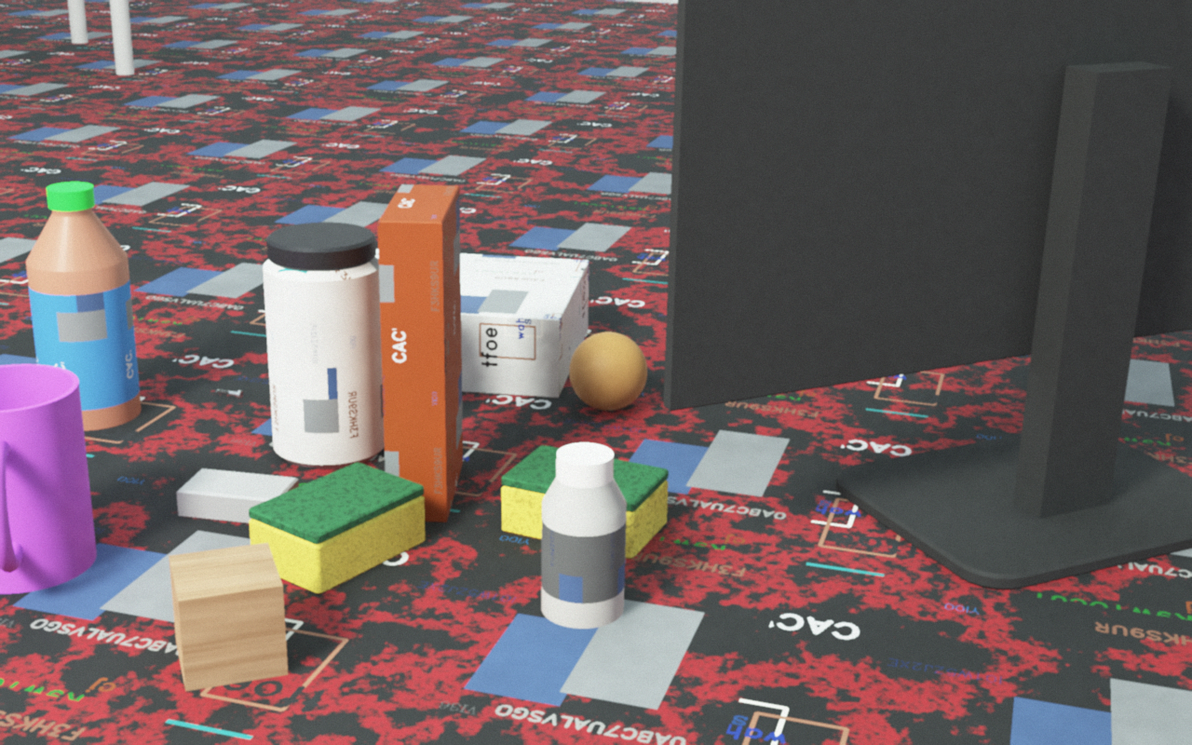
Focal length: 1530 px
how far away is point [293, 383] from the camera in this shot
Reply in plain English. Close to 98.5 cm.
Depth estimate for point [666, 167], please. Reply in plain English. 189.3 cm or so.
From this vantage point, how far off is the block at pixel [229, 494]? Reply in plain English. About 92.7 cm from the camera.
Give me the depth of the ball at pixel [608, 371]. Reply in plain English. Looks like 108.5 cm.
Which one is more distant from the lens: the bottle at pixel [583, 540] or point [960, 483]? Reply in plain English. Point [960, 483] is further away.
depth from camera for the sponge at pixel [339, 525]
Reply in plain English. About 84.7 cm from the camera.
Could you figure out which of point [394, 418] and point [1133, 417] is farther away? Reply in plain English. I think point [1133, 417].
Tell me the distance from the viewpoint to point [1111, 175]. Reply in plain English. About 87.0 cm from the camera.
